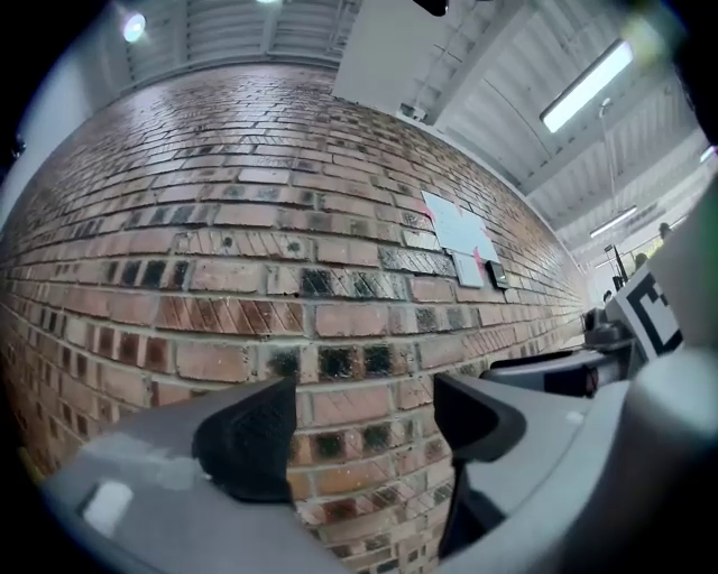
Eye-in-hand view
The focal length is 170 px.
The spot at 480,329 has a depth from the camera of 35 cm.
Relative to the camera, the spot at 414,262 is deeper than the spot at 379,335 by 8 cm.
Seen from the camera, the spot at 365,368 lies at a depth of 24 cm.
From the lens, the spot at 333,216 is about 31 cm away.
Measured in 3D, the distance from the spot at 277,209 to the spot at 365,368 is 32 cm.
